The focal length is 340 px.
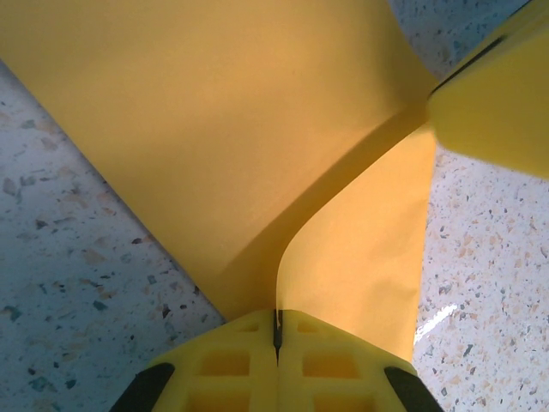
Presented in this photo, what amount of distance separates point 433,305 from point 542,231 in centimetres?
6.4

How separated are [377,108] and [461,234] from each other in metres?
0.057

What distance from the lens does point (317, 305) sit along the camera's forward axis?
9.8 cm

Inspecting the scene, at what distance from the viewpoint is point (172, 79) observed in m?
0.081

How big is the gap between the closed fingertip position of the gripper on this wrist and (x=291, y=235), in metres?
0.026

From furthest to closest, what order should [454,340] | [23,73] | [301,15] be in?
[454,340], [301,15], [23,73]

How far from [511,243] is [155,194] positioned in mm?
135

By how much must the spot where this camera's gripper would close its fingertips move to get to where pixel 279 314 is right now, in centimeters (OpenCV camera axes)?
(0.0, -0.6, -0.8)

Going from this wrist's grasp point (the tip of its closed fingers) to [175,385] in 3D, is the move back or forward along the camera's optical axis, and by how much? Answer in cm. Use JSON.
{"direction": "back", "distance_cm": 3.7}

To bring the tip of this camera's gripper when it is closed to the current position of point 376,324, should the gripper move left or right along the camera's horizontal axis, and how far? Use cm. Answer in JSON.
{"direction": "right", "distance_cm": 3.1}

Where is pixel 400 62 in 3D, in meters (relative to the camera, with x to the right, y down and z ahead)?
(0.040, -0.046, 0.106)

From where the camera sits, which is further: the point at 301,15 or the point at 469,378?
the point at 469,378

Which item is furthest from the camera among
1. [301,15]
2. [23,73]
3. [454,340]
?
[454,340]

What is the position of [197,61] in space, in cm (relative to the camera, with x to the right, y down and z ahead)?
(-1.9, -3.6, 8.3)

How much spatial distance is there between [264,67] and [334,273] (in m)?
0.062

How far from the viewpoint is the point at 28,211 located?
0.073 meters

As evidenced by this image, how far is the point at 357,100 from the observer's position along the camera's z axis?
101mm

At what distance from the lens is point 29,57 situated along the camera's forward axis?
7.1 cm

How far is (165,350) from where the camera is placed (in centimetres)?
8.6

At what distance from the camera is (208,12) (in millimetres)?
84

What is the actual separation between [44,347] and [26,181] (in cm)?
3.8

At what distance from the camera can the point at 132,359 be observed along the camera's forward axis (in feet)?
0.272

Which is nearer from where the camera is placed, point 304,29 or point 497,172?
point 304,29

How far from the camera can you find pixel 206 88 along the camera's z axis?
84mm

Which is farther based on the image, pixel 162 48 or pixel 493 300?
pixel 493 300

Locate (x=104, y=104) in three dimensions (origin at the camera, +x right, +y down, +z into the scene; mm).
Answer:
(-39, -23, 76)

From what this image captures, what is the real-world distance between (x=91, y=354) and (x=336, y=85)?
0.096 m
